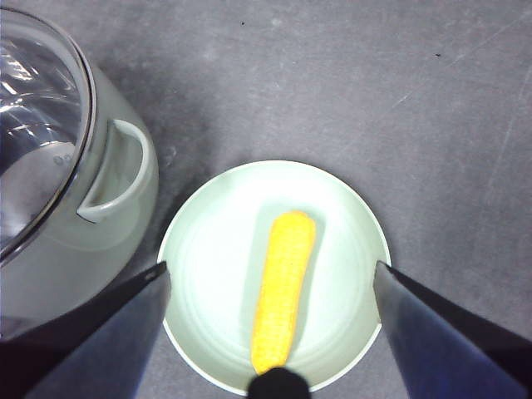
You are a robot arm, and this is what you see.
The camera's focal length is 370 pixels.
- Tell me if the corn is wider than 0.58 inches.
- Yes
- What's the overall length of the corn? Use inches.
- Approximately 5.0 inches
- Can you measure the lid at pixel [45, 99] to the corn at pixel [293, 233]? Use inches.
- Approximately 10.6 inches
